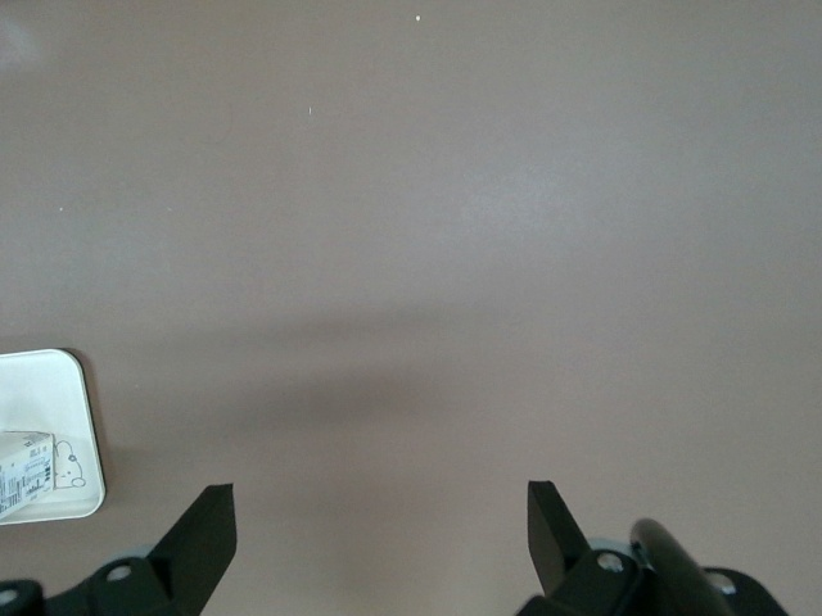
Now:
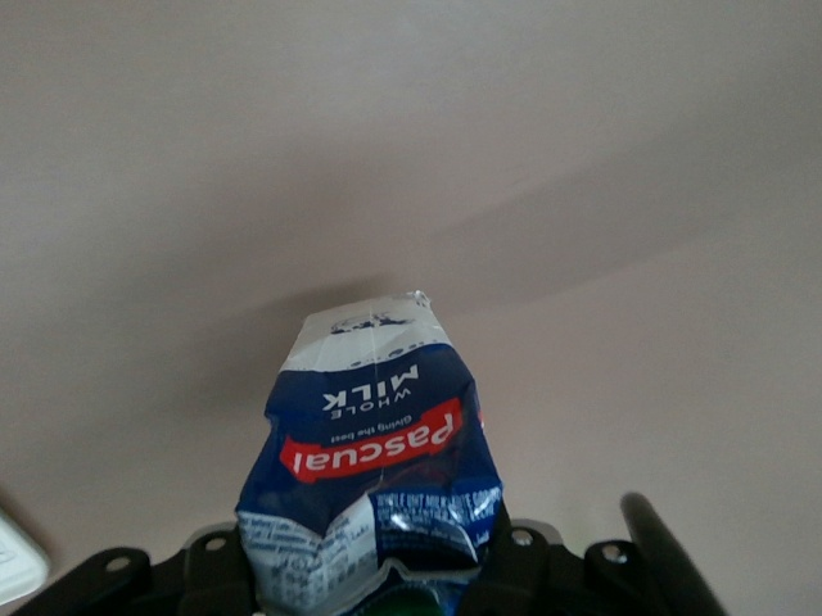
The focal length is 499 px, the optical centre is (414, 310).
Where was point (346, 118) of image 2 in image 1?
[416, 254]
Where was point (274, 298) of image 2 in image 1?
[335, 351]
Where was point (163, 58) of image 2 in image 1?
[325, 195]
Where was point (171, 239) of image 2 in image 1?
[287, 294]
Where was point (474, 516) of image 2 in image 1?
moved
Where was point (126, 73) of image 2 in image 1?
[302, 198]
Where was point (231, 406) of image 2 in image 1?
[278, 418]
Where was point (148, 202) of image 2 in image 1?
[283, 269]
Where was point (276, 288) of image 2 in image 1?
[339, 345]
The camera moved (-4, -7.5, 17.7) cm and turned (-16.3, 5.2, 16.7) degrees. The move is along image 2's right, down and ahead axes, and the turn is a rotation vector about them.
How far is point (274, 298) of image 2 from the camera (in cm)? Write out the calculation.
Match in image 1: (335, 351)
Lens distortion: small
Corrected for the turn = (335, 351) rotated by (16.3, -5.2, -16.7) degrees = (282, 238)
Parallax in y = 238 - 298 = -60 px
Pixels from centre = 238 - 310 = -72 px
Depth = (focal length · move down - pixels from centre · move ahead) / parallax = (499 · (-7.5) - (-72) · 17.7) / (-60) = (-3742.5 - (-1274.4)) / (-60) = -2468.1 / (-60) = 41.1 cm
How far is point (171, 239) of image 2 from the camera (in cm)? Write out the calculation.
Match in image 1: (287, 294)
Lens distortion: small
Corrected for the turn = (287, 294) rotated by (16.3, -5.2, -16.7) degrees = (211, 194)
Parallax in y = 194 - 239 = -45 px
Pixels from centre = 194 - 310 = -116 px
Depth = (focal length · move down - pixels from centre · move ahead) / parallax = (499 · (-7.5) - (-116) · 17.7) / (-45) = (-3742.5 - (-2053.2)) / (-45) = -1689.3 / (-45) = 37.5 cm
